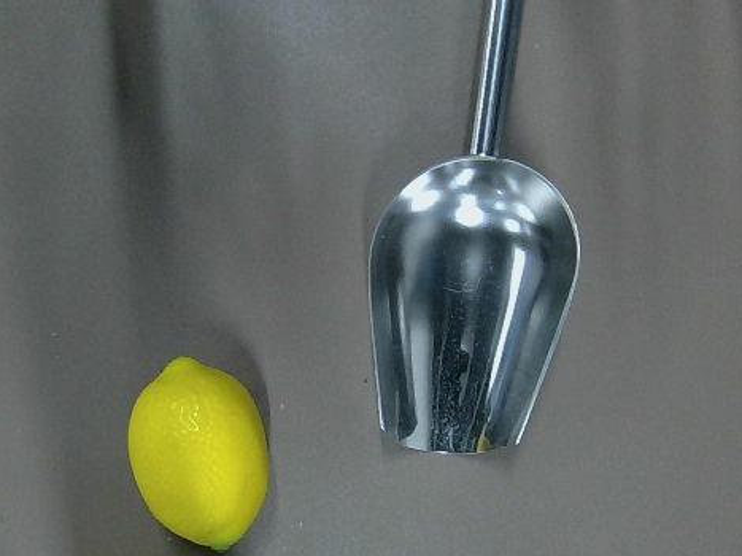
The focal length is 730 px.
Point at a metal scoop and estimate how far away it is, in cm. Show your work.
Pixel: (475, 302)
Opposite edges: (474, 80), (474, 453)
Size in pixels = 453 − 80 = 373 px
Physical size ≈ 19.0 cm
Distance = focal length × physical size ÷ size in pixels = 730 × 19.0 ÷ 373 = 37.2 cm
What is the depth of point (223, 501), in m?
0.33
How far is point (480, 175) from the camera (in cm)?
33.2
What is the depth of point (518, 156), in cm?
37.5
